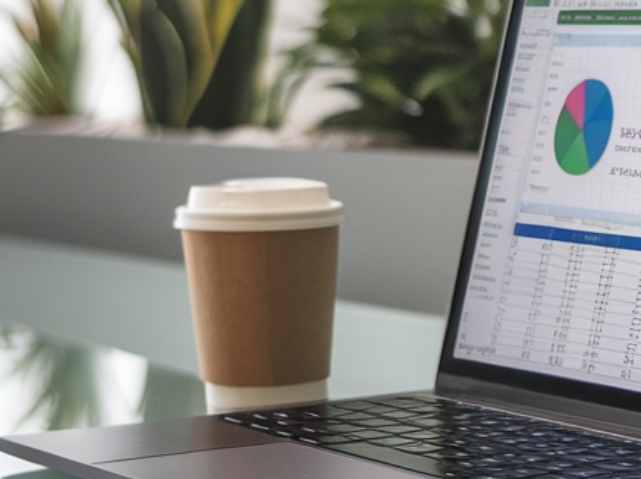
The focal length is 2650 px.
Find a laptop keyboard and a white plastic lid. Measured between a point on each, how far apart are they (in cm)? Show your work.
Laptop keyboard: at (522, 457), depth ≈ 106.6 cm
White plastic lid: at (257, 205), depth ≈ 122.2 cm
Gap across the image ≈ 15.9 cm
Depth gap = 122.2 - 106.6 = 15.6 cm
Distance = √(gap across the image² + depth gap²) = √(15.9² + 15.6²) = 22.3 cm
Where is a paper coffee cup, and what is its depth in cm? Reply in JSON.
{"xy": [261, 289], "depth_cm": 122.4}
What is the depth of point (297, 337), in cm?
123.8
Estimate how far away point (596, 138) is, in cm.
120.0
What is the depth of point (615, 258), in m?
1.17
